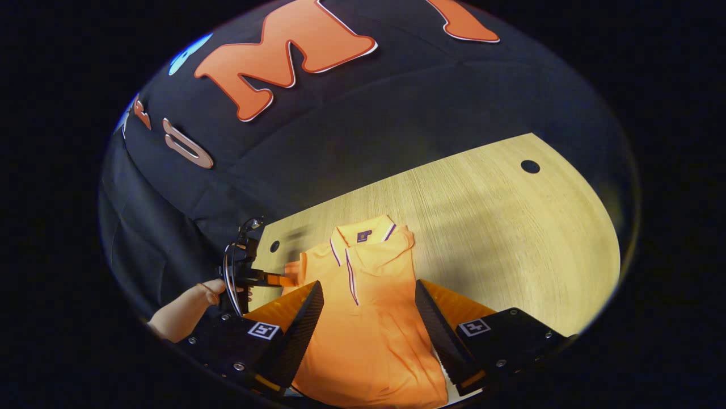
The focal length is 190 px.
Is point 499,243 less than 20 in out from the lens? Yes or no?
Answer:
Yes.
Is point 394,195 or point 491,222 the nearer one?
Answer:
point 491,222
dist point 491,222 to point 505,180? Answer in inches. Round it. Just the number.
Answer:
6
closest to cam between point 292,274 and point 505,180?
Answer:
point 505,180
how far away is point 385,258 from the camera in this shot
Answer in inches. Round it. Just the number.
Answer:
14
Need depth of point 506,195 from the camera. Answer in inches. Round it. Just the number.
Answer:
12
